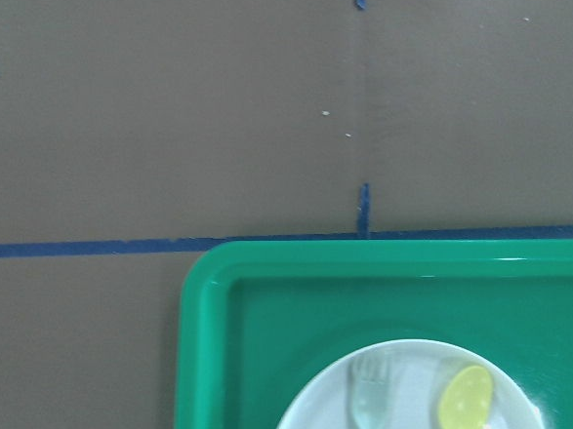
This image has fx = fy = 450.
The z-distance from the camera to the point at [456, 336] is 31cm.
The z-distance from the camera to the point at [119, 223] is 31cm.
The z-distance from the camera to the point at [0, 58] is 33cm.
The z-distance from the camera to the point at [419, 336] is 31cm.
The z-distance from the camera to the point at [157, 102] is 32cm.
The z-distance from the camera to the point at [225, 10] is 33cm.
